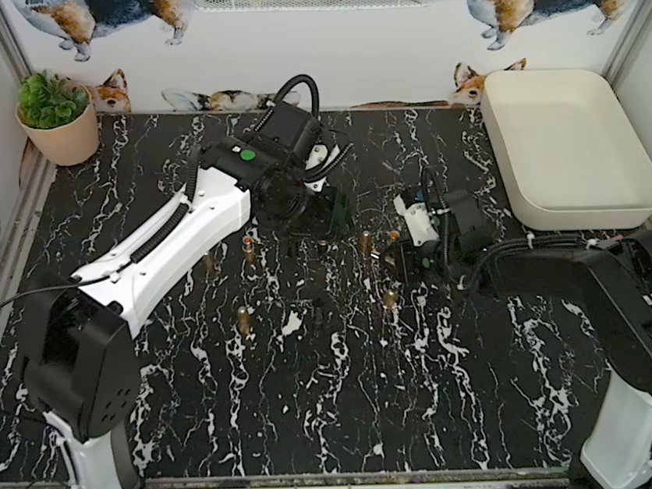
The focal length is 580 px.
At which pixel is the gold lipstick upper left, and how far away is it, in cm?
(253, 262), 101.1 cm
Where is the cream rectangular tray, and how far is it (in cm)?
(557, 133), 110.6 cm
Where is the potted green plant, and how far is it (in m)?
(58, 113), 1.051 m
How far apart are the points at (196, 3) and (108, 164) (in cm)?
40.9
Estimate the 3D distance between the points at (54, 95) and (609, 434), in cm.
97.8
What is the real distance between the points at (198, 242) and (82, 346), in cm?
13.6
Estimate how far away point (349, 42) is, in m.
1.14
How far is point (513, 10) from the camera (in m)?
1.10
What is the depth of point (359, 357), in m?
0.90
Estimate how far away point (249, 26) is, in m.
1.12
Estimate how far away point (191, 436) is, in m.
0.83
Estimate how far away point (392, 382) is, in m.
0.88
